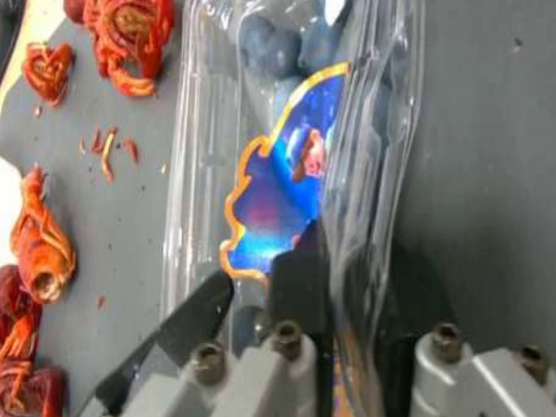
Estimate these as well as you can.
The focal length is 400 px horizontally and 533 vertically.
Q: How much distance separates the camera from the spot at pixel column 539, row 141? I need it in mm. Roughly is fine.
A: 102
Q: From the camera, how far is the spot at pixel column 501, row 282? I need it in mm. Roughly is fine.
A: 102
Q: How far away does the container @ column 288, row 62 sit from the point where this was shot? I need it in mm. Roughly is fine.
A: 154
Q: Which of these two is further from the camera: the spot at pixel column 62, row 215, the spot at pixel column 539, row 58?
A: spot at pixel column 62, row 215
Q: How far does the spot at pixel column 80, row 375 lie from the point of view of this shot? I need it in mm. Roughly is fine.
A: 247
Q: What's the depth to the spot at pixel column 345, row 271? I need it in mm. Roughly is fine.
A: 111
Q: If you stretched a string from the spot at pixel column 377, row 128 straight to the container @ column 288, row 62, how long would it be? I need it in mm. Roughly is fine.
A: 47
